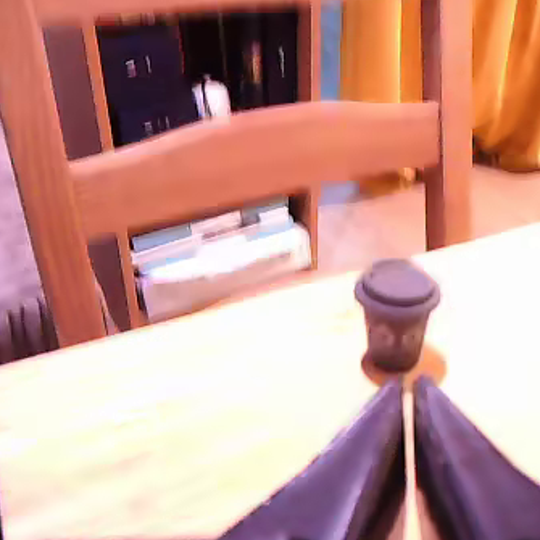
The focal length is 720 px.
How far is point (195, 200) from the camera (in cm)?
49.1
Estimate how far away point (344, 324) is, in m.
0.34
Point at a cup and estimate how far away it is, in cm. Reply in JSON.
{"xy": [398, 297], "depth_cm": 29.1}
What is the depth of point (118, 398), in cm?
29.5
